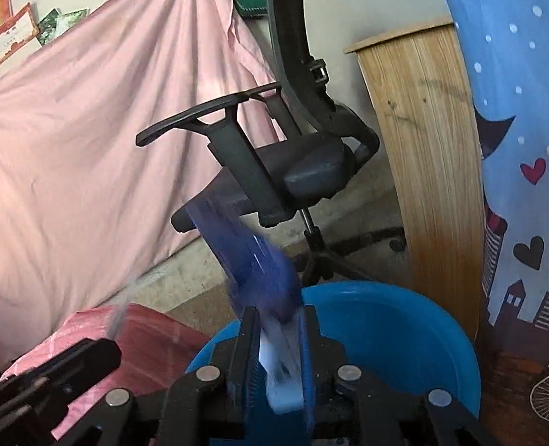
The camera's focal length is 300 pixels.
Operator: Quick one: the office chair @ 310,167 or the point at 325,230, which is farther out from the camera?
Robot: point at 325,230
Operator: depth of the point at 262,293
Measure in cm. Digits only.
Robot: 13.1
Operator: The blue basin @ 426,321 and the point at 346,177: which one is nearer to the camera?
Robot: blue basin @ 426,321
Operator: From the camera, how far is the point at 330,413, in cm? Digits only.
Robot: 6.3
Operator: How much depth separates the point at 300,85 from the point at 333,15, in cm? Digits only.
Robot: 64.3
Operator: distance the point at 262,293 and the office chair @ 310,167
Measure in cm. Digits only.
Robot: 49.4
